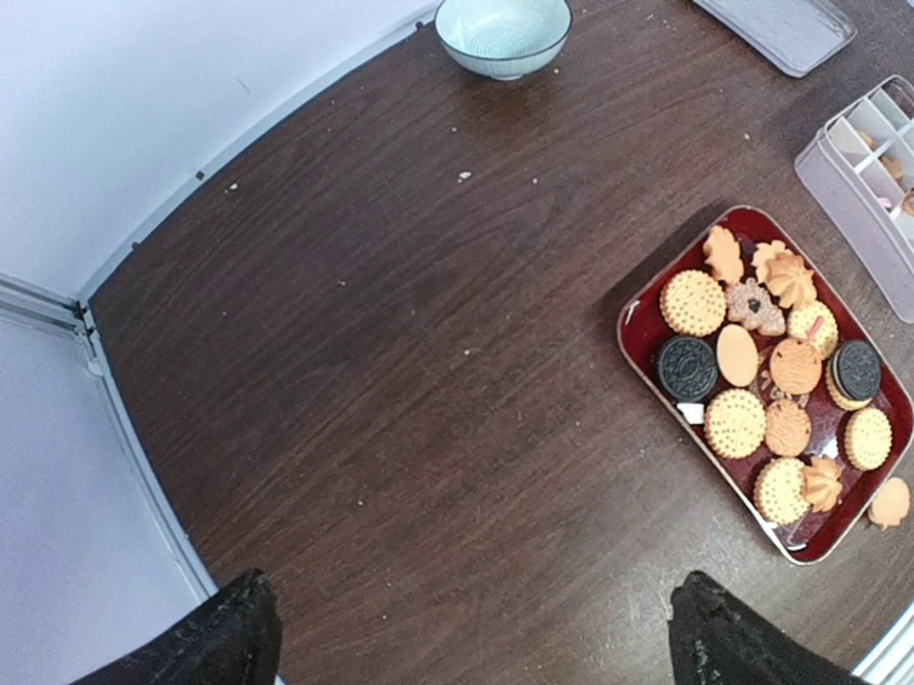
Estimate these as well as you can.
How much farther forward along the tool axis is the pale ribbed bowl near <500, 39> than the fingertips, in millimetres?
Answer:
380 millimetres
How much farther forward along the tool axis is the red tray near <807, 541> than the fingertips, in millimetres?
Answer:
137 millimetres
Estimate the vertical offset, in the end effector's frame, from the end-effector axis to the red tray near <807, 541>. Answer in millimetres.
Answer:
152 millimetres down
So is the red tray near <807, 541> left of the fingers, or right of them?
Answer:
Right
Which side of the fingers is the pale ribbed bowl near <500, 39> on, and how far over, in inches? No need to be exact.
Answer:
1 inch right
